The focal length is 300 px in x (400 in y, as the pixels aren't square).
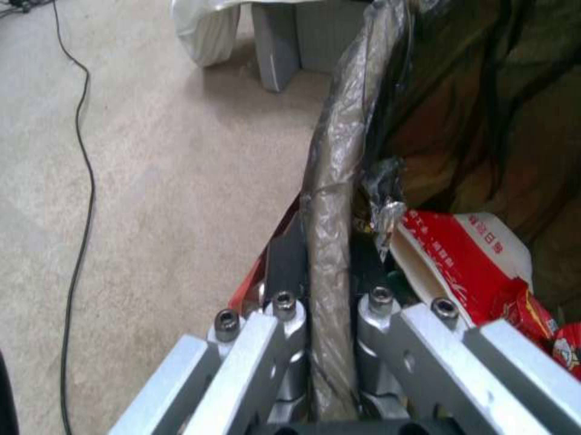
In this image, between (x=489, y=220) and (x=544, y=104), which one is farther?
(x=489, y=220)

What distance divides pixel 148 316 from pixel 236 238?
0.152 meters

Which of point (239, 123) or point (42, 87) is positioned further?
point (42, 87)

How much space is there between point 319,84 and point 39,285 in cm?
57.5

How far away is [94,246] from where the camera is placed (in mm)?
480

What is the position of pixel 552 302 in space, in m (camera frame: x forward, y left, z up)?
(0.263, -0.239, -0.055)

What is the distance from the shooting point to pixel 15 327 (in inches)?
16.44

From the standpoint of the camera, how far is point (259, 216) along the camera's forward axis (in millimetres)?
493

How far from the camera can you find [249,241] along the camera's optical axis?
469 millimetres

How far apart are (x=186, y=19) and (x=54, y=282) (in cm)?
42.2

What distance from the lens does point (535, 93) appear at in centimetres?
20.6

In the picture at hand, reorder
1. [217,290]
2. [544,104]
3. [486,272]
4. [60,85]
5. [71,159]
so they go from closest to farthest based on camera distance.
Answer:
[544,104] < [486,272] < [217,290] < [71,159] < [60,85]

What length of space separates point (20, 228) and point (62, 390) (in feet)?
0.921

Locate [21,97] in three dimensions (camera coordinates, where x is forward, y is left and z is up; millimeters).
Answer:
(726, 672, 235)

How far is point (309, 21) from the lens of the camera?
593 mm

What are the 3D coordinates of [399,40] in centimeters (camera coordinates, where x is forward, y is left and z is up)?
(13.1, -4.9, 6.1)

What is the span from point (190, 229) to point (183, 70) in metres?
0.391

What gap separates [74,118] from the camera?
660mm

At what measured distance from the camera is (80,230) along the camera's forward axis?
498 millimetres

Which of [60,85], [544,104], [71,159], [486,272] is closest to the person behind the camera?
[544,104]

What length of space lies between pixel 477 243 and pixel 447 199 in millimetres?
46

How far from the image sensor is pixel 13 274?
464 millimetres

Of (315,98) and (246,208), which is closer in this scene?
(246,208)
